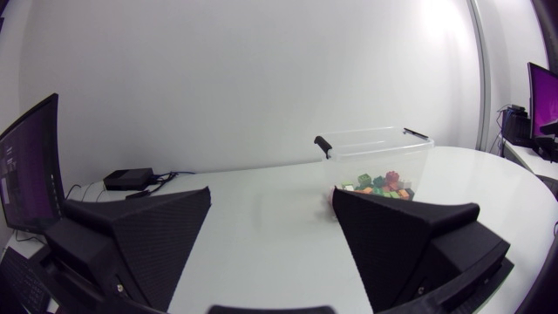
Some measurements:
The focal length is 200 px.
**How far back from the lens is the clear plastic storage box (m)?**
approx. 0.368 meters

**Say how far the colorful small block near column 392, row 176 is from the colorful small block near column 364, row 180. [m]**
approx. 0.078 meters

